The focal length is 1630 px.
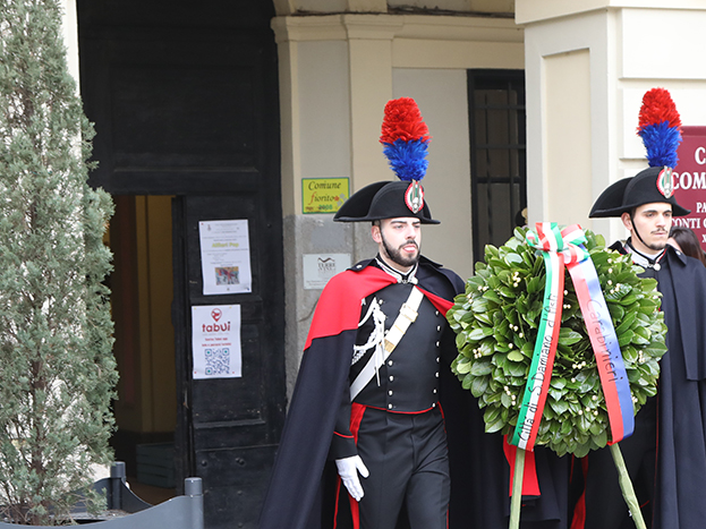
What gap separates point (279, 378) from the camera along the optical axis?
10.4 m

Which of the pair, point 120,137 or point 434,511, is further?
point 120,137

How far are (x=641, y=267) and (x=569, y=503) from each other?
3.47 feet

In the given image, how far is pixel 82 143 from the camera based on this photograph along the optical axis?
6.18m

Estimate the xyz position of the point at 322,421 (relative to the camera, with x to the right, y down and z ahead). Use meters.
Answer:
(-0.12, 0.61, 6.31)

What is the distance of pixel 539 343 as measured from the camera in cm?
629

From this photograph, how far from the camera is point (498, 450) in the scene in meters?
6.61

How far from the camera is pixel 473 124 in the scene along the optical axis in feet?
34.6

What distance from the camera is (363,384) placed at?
6.36m

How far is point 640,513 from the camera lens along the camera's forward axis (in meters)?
6.50

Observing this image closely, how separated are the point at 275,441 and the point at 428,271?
409 cm

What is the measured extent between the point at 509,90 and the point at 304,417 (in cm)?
485

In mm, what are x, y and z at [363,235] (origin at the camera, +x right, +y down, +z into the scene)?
(66, -186, 10388)

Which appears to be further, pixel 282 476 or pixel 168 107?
pixel 168 107

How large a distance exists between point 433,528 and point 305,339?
4.26 meters

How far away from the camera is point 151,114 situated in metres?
10.1

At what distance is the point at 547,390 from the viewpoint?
6275 millimetres

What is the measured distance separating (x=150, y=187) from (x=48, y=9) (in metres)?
4.00

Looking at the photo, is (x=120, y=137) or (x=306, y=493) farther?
(x=120, y=137)

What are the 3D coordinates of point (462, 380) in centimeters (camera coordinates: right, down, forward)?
(43, 45, 631)

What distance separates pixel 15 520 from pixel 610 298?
2.41 metres
